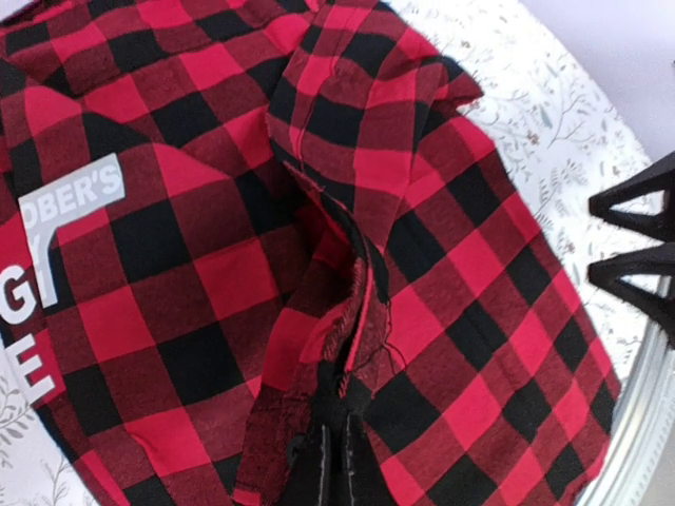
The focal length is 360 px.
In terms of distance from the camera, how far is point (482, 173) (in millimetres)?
272

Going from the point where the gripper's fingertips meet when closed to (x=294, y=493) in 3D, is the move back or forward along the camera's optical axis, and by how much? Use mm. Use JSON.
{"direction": "back", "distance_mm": 35}

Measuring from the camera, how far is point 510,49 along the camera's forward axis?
0.36 metres

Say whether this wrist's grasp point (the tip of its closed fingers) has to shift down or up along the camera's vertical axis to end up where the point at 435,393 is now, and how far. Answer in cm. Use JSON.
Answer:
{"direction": "down", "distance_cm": 4.2}

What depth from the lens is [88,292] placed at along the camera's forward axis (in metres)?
0.17

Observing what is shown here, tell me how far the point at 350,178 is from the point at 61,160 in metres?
0.18

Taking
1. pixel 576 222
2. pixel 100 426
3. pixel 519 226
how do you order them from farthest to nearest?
pixel 576 222 > pixel 519 226 > pixel 100 426

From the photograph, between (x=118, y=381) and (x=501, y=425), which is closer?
(x=118, y=381)

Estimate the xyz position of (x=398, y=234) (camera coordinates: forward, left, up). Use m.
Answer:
(0.238, -0.043, 0.009)

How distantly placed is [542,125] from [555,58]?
17.1cm

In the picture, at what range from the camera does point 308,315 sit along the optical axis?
195 millimetres

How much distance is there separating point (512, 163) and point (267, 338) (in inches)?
10.15

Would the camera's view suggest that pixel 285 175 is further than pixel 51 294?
Yes

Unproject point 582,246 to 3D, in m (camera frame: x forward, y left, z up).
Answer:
(0.295, -0.244, 0.002)

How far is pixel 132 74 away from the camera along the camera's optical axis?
21.3 cm

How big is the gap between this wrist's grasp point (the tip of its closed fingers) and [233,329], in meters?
0.11

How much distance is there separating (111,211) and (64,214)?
0.03m

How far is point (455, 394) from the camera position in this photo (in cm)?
21.6

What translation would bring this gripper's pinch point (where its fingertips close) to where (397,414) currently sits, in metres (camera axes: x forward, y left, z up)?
(0.109, -0.038, -0.051)

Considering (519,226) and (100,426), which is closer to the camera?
(100,426)

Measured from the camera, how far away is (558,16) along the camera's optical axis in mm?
413

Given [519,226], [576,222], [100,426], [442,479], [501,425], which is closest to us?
[100,426]

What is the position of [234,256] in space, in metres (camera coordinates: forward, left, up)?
(0.191, 0.054, -0.005)

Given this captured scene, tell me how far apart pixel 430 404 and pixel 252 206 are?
6.45 inches

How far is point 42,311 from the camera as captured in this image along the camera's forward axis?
160 mm

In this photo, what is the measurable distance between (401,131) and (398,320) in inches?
4.98

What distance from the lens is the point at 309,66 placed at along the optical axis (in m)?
0.25
